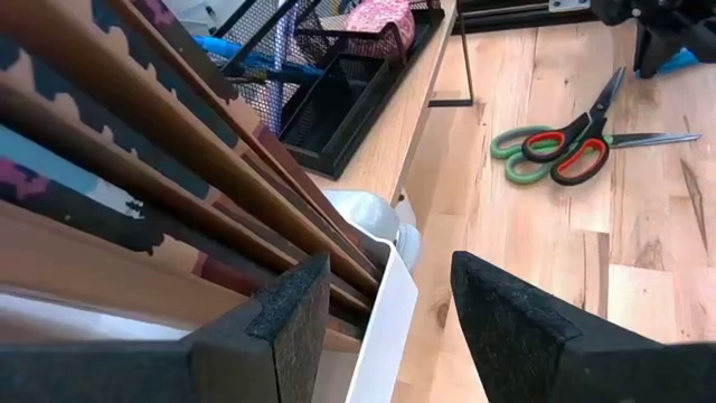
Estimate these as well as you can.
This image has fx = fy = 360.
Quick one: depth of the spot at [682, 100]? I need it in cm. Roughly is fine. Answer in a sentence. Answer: It's about 38 cm away.
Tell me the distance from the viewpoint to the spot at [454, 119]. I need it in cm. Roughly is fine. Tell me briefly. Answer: Approximately 48 cm.
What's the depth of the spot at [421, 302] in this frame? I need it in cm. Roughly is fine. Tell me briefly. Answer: 37 cm from the camera.
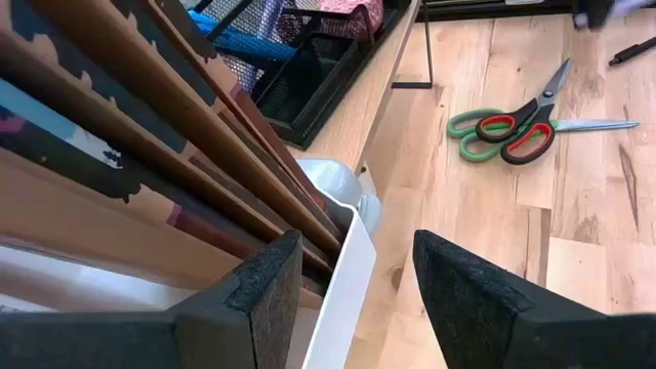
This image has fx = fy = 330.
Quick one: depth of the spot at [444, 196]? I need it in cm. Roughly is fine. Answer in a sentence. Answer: It's about 39 cm away.
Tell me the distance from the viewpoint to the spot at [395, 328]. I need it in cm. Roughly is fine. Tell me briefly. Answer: Approximately 33 cm.
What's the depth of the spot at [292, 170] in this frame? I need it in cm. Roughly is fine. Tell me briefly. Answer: 12 cm from the camera.
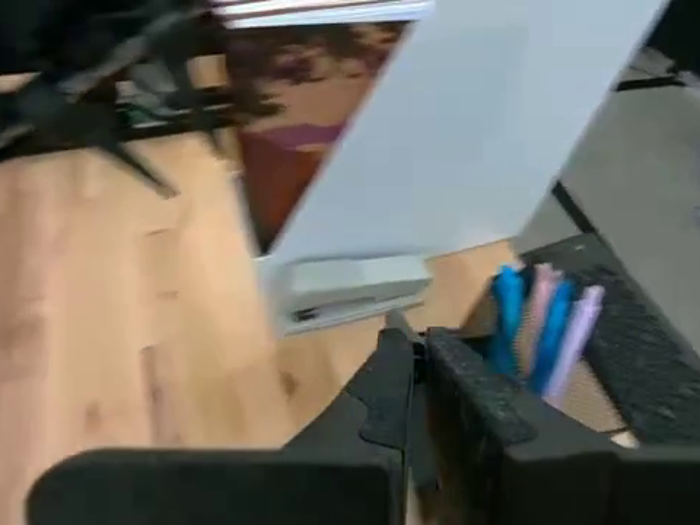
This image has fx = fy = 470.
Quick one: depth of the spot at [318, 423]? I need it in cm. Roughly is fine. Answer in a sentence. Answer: It's about 6 cm away.
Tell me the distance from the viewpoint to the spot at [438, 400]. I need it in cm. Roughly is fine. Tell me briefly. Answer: Approximately 8 cm.
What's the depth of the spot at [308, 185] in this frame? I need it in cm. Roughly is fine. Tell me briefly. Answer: 30 cm from the camera.
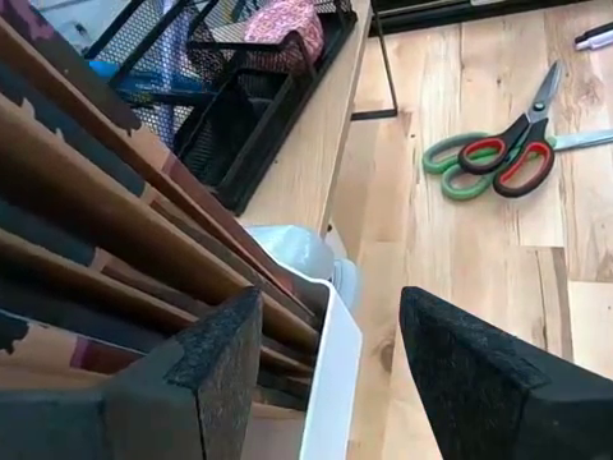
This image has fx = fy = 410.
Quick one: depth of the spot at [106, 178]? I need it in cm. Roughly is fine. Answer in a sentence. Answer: It's about 7 cm away.
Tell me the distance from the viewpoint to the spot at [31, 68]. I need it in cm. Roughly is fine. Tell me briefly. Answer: Approximately 6 cm.
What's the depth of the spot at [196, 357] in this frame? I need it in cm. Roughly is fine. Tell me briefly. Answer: 7 cm from the camera.
